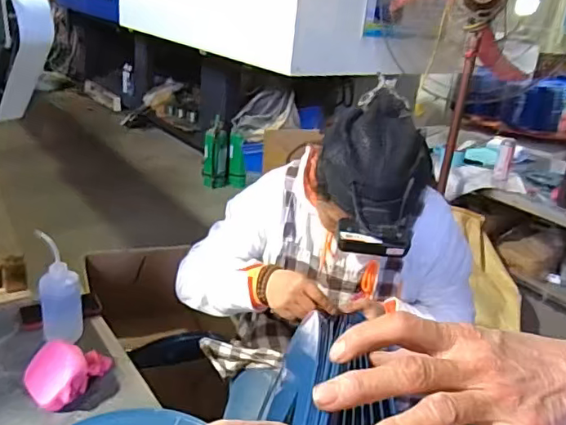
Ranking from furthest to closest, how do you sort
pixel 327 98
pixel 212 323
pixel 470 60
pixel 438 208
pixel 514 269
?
1. pixel 327 98
2. pixel 514 269
3. pixel 470 60
4. pixel 212 323
5. pixel 438 208

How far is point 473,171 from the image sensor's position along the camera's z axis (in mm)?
2464

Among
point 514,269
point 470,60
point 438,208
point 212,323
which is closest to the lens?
point 438,208

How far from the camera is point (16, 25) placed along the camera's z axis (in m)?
0.756

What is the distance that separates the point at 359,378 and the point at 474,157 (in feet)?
8.271

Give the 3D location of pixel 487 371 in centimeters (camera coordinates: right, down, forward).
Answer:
(11.6, 9.0, 30.4)

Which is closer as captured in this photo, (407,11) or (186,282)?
(186,282)

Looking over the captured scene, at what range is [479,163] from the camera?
8.544ft

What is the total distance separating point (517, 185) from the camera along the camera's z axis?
2.365 metres

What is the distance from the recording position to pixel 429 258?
100.9cm

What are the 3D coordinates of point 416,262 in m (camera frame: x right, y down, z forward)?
(0.253, 0.095, 1.013)

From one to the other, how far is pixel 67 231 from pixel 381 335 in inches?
99.84

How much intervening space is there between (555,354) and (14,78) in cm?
84.5

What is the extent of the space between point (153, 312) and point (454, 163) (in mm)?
1509

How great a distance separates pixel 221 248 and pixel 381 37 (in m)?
1.679

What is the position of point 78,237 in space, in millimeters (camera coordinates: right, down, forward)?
(-996, 121, 2612)

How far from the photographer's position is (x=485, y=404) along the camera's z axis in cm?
28.9

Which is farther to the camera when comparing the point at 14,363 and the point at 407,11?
the point at 407,11

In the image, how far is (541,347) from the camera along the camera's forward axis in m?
0.331

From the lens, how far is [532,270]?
2.415 meters

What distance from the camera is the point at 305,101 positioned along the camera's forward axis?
2.869 metres

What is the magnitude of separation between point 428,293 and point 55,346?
692 millimetres
